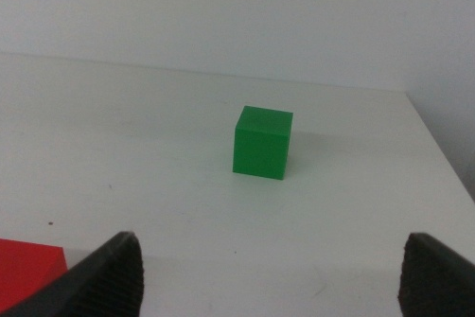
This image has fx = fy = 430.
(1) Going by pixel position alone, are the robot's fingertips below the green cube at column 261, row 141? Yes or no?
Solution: yes
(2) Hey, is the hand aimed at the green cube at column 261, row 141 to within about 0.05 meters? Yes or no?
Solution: no
